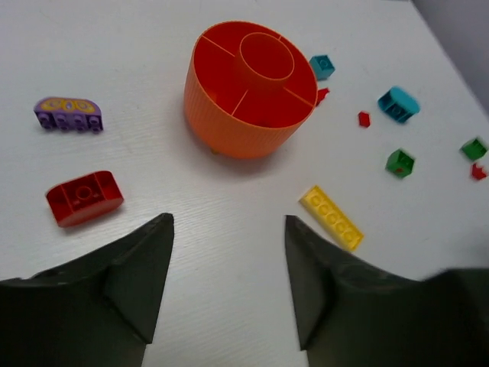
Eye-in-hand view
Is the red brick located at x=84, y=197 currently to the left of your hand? yep
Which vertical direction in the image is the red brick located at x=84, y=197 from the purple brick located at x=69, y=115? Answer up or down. down
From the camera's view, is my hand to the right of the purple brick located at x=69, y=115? yep
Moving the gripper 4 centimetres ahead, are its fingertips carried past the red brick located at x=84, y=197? nope
